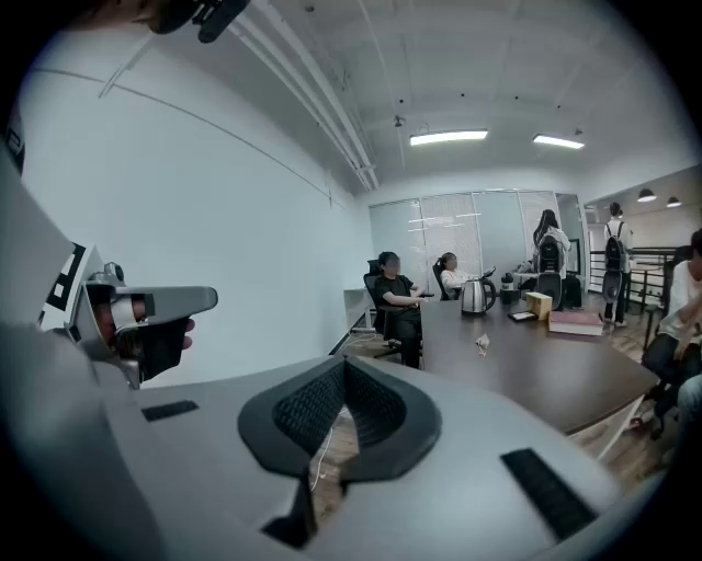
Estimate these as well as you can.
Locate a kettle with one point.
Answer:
<475, 296>
